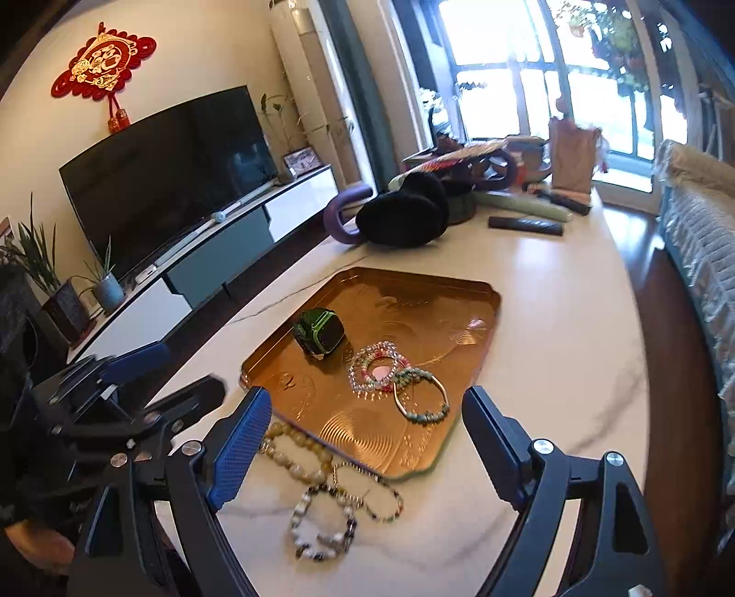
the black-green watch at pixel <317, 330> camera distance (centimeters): 31.1
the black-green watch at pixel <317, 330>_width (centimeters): 5.6
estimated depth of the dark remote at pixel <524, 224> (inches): 17.3
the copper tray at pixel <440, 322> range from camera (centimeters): 32.5
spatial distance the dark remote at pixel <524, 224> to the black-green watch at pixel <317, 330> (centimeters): 40.7
